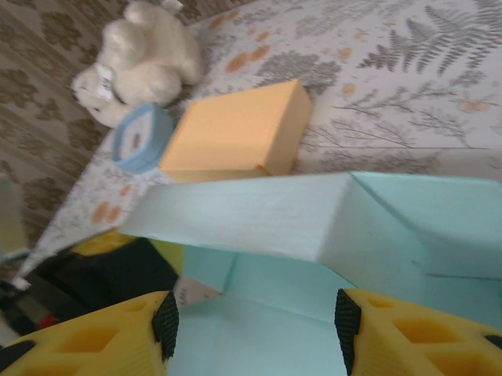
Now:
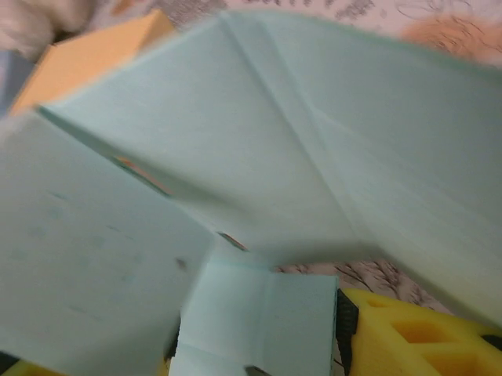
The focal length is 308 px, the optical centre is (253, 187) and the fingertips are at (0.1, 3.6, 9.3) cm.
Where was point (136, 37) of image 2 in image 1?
[282, 100]
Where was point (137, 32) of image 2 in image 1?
[280, 96]
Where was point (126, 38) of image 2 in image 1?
[270, 100]
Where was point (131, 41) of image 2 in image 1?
[276, 103]
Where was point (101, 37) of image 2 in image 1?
[243, 98]
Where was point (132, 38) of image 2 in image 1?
[276, 100]
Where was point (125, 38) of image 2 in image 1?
[268, 100]
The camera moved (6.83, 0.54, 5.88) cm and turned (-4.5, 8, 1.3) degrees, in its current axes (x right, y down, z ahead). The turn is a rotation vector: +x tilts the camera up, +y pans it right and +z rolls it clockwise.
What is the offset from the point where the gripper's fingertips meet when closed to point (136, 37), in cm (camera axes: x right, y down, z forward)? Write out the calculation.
Same point in image 1: (282, 100)
Lens distortion: small
With the camera's turn undone = (282, 100) rotated by (4.5, -8, -1.3) degrees = (237, 73)
Parallax in x = 237 − 136 = 101 px
Pixels from centre = 237 − 253 = -16 px
Depth = (focal length × move right − pixels from centre × move ahead) / parallax = (308 × 6.83 − (-16) × 5.88) / 101 = (2103.64 − (-94.08)) / 101 = 2197.72 / 101 = 21.8 cm
Right of the camera = (x − centre x) × depth / focal length = (136 − 253) × 21.8 / 308 = -8.3 cm
Down from the camera = (y − centre y) × depth / focal length = (37 − 187) × 21.8 / 308 = -10.6 cm
From the fingertips = (right, down, depth) − fingertips = (-8.3, -10.6, 21.8) − (0.1, 3.6, 9.3) = (-8.4, -14.2, 12.5) cm
Between the fingers? no
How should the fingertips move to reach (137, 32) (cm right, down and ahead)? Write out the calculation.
Same point in image 1: (280, 96)
Lens distortion: small
With the camera's turn undone = (280, 96) rotated by (4.5, -8, -1.3) degrees = (235, 69)
Parallax in x = 235 − 137 = 98 px
Pixels from centre = 235 − 253 = -18 px
Depth = (focal length × move right − pixels from centre × move ahead) / parallax = (308 × 6.83 − (-18) × 5.88) / 98 = (2103.64 − (-105.84)) / 98 = 2209.48 / 98 = 22.5 cm
Right of the camera ≈ -8.6 cm
Down from the camera ≈ -11.5 cm
From the fingertips = (right, down, depth) − fingertips = (-8.6, -11.5, 22.5) − (0.1, 3.6, 9.3) = (-8.7, -15.1, 13.2) cm
Between the fingers? no
